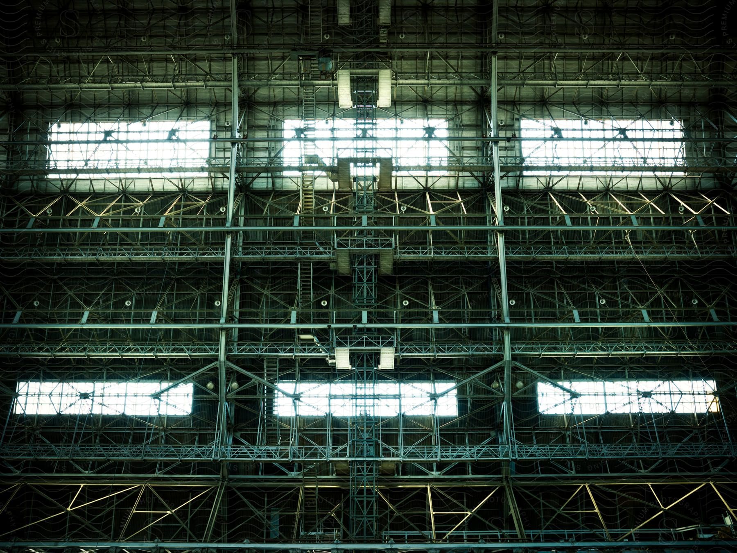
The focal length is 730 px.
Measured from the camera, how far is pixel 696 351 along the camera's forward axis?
89.4ft

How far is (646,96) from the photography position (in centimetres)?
3145

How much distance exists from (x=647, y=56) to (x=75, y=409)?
27.6 m

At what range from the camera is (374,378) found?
2723 centimetres

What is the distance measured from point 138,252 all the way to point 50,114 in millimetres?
8316

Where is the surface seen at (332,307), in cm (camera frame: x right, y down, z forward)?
(-143, 125, 2900)

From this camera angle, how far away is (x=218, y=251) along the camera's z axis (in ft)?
94.1

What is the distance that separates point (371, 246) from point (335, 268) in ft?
6.95

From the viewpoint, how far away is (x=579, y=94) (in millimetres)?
31391

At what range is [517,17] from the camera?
30375 millimetres

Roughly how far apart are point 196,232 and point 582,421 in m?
17.2

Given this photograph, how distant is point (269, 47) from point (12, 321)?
15.1m

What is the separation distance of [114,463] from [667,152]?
26.1 meters

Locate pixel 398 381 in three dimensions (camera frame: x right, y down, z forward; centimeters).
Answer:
(115, 404, 2802)

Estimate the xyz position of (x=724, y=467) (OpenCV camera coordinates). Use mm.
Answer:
(13496, 7241, 27484)

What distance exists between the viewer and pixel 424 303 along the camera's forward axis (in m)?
29.3

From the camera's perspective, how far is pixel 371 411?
90.1 ft

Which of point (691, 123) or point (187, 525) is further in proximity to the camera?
point (691, 123)

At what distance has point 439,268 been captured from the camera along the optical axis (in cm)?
2969
